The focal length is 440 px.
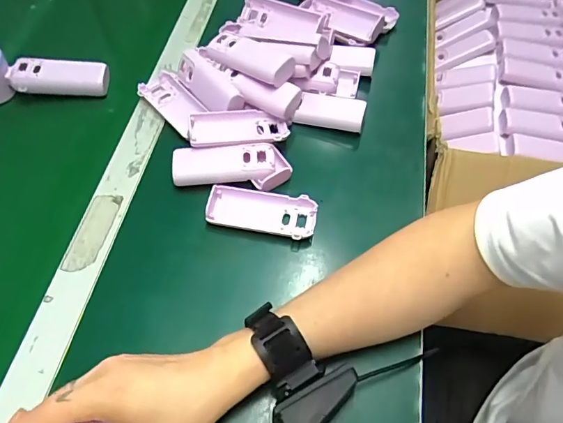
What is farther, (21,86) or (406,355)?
(21,86)

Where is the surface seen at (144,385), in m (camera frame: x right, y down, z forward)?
(-0.091, 0.116, 0.296)

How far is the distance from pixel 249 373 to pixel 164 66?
0.405 meters

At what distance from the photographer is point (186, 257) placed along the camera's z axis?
1.403 feet

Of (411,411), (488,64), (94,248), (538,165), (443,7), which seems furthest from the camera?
(443,7)

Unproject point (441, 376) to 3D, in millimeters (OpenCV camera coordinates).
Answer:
(186, 192, 518)

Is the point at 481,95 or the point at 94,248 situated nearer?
the point at 94,248

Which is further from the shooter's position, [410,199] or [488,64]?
[488,64]

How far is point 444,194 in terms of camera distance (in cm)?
50.5

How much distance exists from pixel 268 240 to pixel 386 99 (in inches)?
9.53

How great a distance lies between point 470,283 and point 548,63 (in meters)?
0.448

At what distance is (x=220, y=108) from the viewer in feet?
1.613

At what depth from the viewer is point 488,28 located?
0.675 metres

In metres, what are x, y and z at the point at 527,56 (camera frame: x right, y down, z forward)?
(0.353, -0.223, 0.640)

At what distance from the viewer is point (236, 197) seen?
0.454 m

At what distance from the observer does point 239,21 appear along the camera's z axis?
56.4 cm

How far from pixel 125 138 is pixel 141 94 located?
0.192 feet

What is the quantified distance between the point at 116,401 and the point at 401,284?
0.222m

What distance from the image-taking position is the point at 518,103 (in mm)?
589

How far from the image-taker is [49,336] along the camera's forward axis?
0.385m

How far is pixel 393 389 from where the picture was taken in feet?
1.216

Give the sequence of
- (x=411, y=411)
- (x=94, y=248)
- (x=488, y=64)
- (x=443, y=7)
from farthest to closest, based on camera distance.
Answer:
(x=443, y=7) → (x=488, y=64) → (x=94, y=248) → (x=411, y=411)

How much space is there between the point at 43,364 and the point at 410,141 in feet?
1.434
